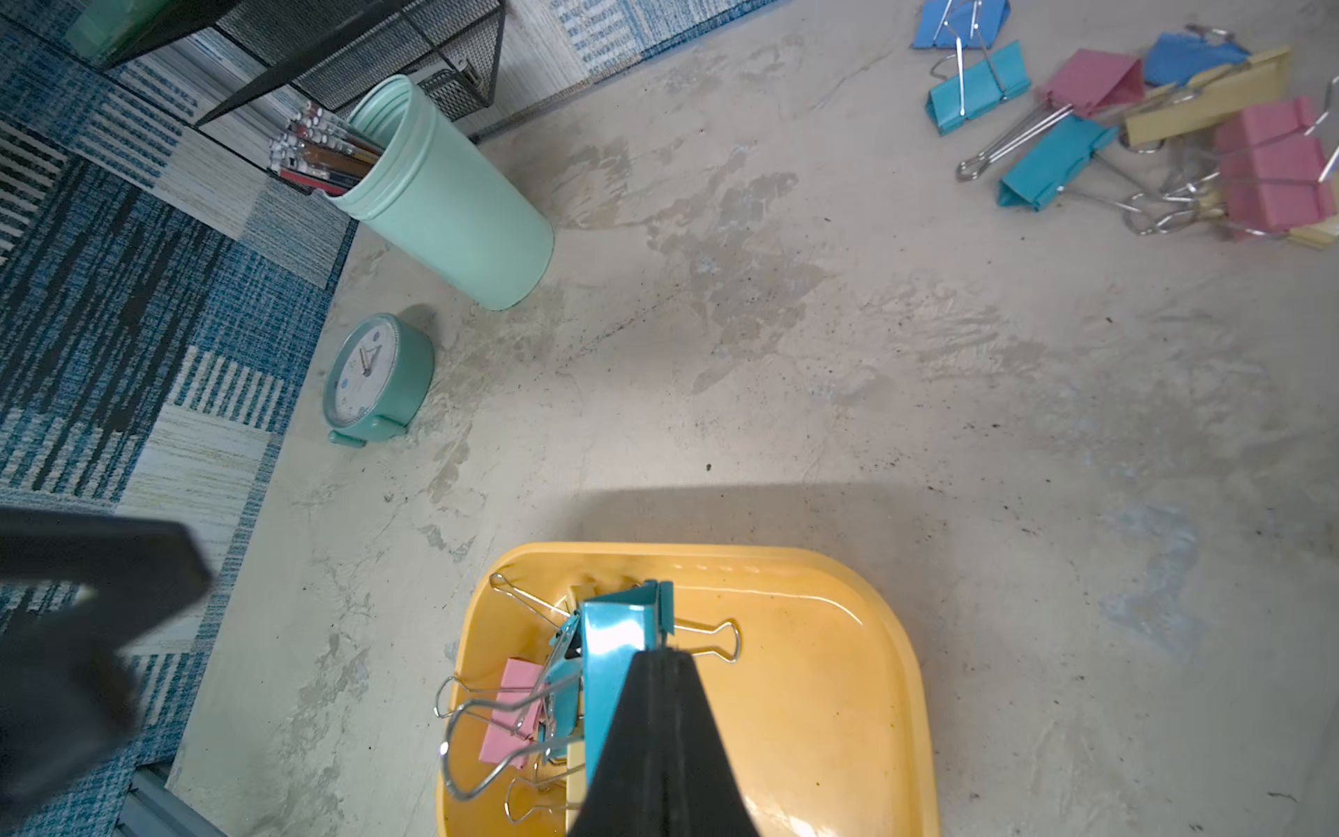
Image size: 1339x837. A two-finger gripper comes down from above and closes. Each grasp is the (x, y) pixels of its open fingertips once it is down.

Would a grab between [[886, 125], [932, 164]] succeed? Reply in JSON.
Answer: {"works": false, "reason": "misses"}

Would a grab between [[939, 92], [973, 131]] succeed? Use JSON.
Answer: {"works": true}

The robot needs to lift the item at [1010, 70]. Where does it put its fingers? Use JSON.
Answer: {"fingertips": [[921, 129], [1039, 76]]}

